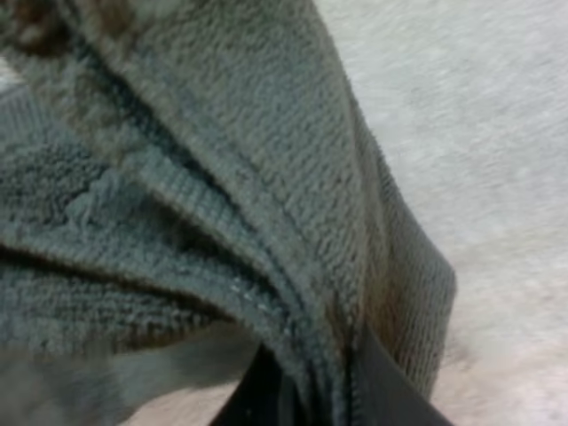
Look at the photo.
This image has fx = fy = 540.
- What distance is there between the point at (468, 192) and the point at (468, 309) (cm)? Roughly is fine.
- Around 6 centimeters.
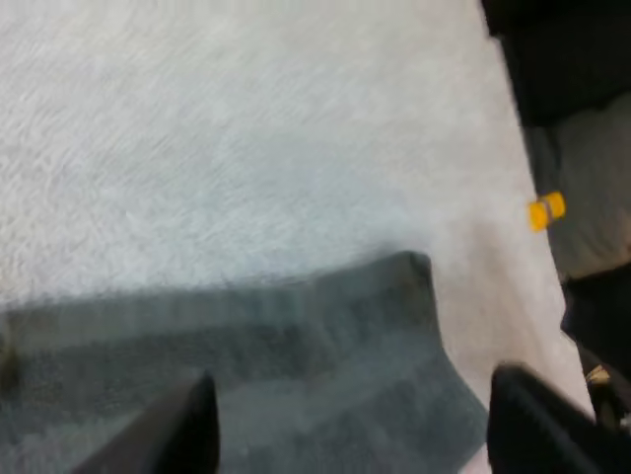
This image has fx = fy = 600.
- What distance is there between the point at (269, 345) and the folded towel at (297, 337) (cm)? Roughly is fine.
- Around 2 centimeters.
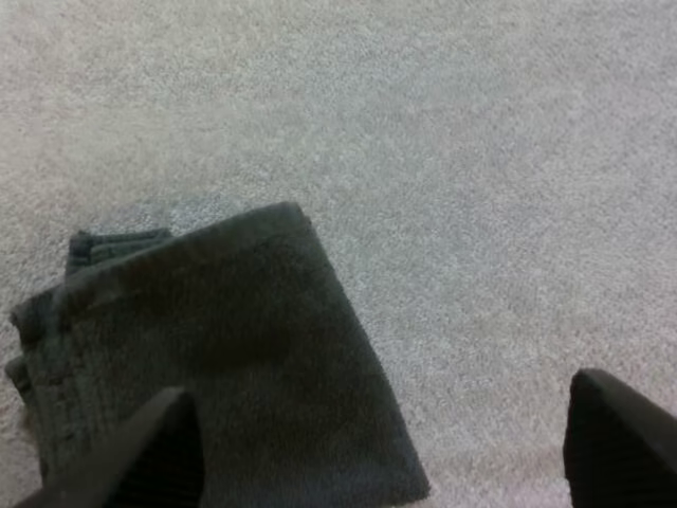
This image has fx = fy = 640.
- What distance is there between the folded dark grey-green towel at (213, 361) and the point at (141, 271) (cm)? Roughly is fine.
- Around 5 centimeters.
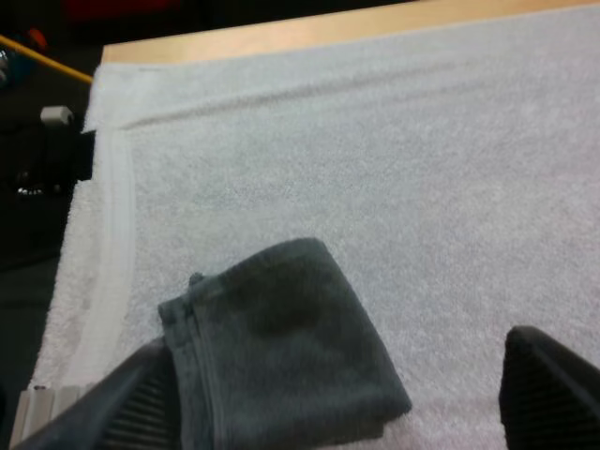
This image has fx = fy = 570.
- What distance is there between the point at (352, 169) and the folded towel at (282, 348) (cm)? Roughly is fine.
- Around 20 centimeters.
